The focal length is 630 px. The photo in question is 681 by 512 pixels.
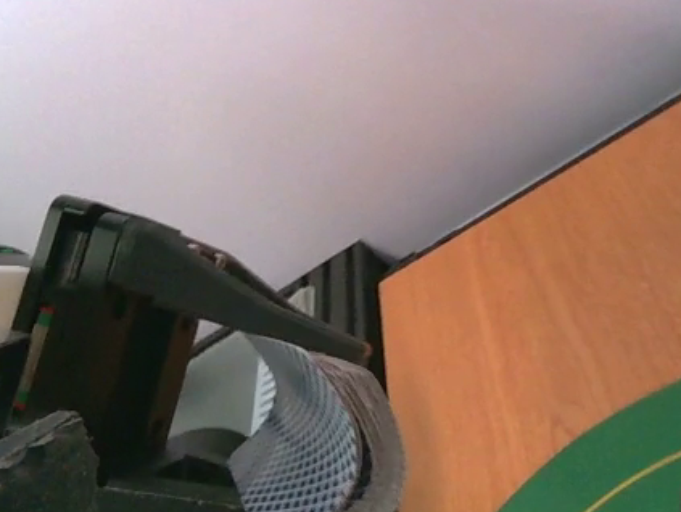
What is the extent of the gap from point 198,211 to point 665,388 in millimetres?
424

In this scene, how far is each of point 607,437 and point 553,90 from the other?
294 millimetres

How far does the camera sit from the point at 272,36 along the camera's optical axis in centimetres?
47.9

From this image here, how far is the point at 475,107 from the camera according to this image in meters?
0.52

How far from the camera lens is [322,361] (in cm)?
17.2

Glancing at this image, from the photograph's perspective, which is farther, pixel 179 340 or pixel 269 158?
pixel 269 158

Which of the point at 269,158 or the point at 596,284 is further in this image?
the point at 269,158

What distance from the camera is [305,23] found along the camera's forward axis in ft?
1.55

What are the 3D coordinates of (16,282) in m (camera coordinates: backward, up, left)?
(-0.180, -0.007, 0.089)

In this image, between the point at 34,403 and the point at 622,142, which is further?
the point at 622,142

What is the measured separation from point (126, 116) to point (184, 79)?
0.06m

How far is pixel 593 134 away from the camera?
534mm

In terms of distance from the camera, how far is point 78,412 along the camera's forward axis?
192mm

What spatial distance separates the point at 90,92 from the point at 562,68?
14.98 inches

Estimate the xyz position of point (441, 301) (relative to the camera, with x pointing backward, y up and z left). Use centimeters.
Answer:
(-49.0, -3.5, -8.0)

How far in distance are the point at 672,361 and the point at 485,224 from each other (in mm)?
202

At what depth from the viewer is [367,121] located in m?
0.53

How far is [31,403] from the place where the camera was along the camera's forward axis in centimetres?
19.0

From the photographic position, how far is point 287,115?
527 mm

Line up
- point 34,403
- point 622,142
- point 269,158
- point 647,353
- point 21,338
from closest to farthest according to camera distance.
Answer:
point 21,338
point 34,403
point 647,353
point 622,142
point 269,158

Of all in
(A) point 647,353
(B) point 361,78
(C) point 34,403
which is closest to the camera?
(C) point 34,403

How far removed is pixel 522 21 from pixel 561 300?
217 millimetres

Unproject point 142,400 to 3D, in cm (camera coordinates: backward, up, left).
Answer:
(-21.4, -4.7, 6.5)
